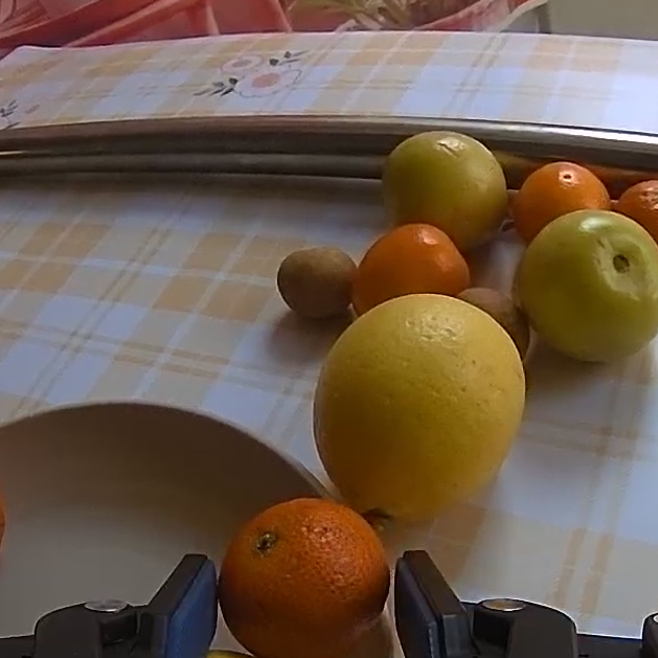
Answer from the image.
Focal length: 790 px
- What does the orange seen at [302, 573] measure across in mm? Digits only.
= 30
- Checking: how far is the orange seen at [302, 573] from my camera right now in mm? Digits only.
= 136
- What's the as-the-crow-flies distance from the green apple seen at [593, 286] to the orange seen at [302, 573] in mm? Digits only.
= 129
